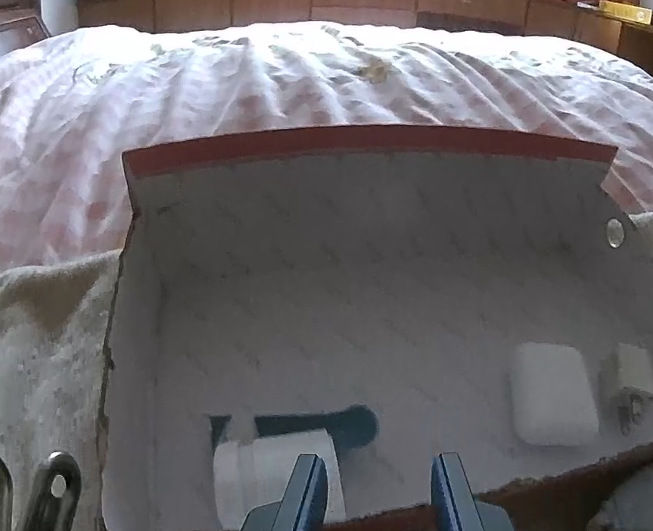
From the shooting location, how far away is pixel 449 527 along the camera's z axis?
82 millimetres

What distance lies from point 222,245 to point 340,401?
0.361ft

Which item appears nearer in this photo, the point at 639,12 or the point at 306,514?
the point at 306,514

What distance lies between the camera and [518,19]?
2.15 meters

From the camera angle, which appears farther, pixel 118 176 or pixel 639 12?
pixel 639 12

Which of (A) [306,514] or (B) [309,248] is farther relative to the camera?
(B) [309,248]

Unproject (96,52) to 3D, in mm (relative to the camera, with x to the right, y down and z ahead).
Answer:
(-491, -467, 830)

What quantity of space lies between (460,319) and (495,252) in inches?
2.71

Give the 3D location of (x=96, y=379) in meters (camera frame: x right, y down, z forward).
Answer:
(-0.125, 0.055, 0.224)

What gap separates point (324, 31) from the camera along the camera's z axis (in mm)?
1152

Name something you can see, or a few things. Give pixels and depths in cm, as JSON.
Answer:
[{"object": "box", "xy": [545, 485], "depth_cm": 13.6}, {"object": "white charger", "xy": [629, 388], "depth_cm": 18.8}, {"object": "white roll", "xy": [273, 472], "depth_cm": 14.6}, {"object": "white case", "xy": [553, 396], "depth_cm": 19.0}]

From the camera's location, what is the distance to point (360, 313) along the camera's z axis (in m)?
0.25

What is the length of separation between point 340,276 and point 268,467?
14.4 cm

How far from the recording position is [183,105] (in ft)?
1.52

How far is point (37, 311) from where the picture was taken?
0.26 meters

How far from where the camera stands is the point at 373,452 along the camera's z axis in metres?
0.19

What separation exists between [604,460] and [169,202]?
23.1 cm

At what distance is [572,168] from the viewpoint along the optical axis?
0.817 feet
